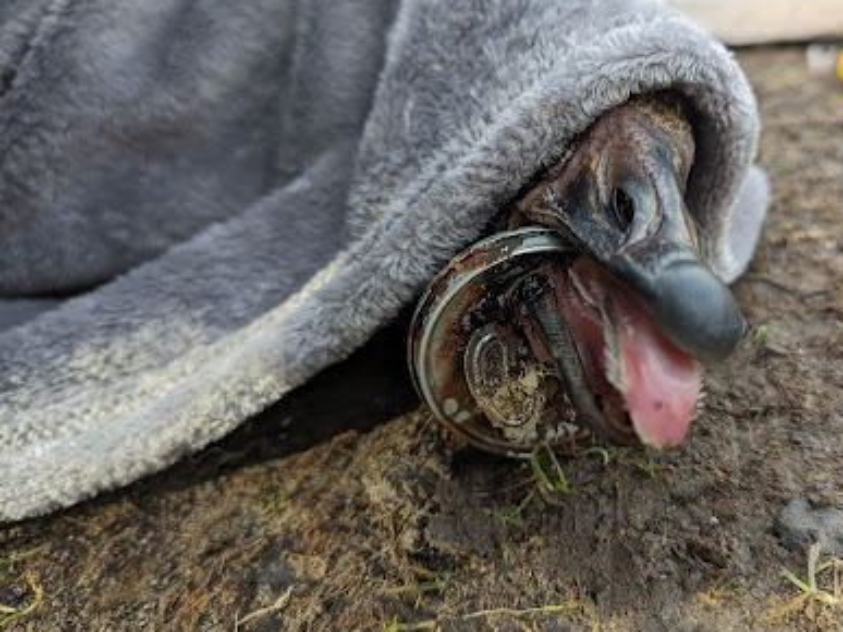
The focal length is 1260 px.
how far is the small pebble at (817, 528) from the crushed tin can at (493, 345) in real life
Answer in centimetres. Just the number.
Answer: 11.7
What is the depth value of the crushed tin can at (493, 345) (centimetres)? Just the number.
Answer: 39.0
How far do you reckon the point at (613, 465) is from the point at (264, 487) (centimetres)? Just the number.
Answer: 12.0
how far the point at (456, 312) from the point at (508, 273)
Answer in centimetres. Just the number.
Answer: 2.0
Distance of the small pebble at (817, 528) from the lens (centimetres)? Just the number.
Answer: 39.7
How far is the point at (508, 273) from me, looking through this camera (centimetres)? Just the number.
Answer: 38.9
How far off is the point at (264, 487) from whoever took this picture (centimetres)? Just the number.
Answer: 43.2
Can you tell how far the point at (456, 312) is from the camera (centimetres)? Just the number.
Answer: 38.8
